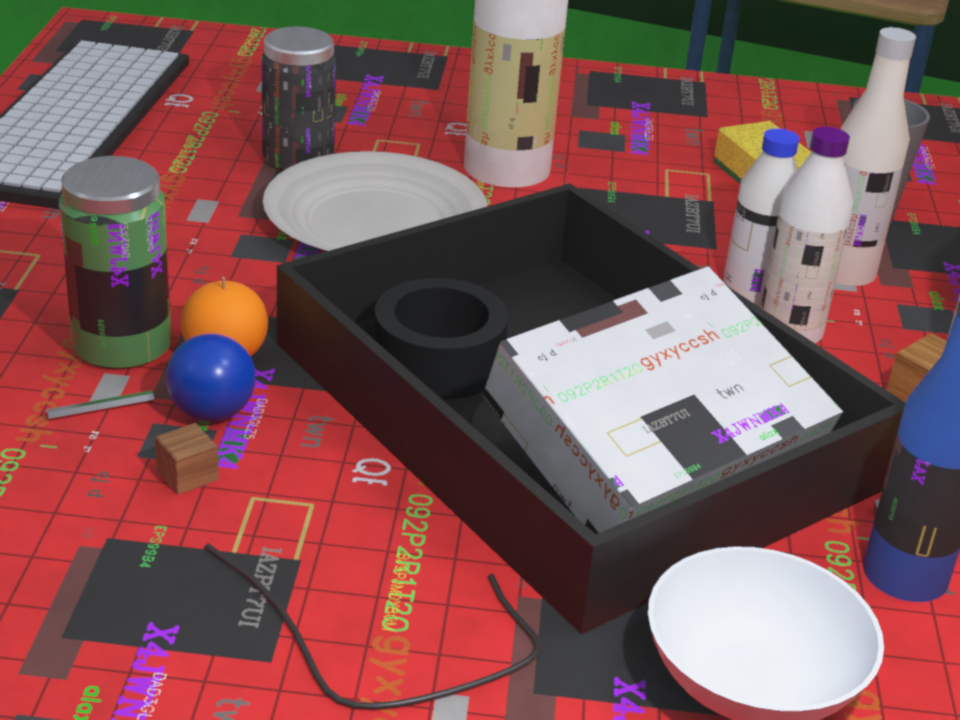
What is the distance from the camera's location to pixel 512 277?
1.384 metres

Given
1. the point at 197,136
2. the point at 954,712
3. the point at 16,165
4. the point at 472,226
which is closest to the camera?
the point at 954,712

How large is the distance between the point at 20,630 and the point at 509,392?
36.5 centimetres

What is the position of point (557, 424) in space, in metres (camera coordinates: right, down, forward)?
(0.053, 0.044, 1.060)

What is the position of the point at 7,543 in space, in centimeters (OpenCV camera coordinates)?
(-32.0, 12.4, 104.8)

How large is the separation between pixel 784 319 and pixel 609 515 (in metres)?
0.353

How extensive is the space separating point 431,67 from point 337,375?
2.208 feet

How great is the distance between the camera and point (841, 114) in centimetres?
174.1

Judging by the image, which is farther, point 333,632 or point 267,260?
point 267,260

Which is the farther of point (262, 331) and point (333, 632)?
point (262, 331)

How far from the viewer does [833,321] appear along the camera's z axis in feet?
4.475

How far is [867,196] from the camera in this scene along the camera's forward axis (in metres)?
1.369

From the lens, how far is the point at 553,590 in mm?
1025

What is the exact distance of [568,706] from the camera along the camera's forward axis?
3.144ft

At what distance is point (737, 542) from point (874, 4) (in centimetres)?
179.1

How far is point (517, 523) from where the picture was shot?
3.408ft

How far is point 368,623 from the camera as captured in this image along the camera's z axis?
1007 mm

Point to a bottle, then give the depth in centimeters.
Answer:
[759, 214], 132.8 centimeters
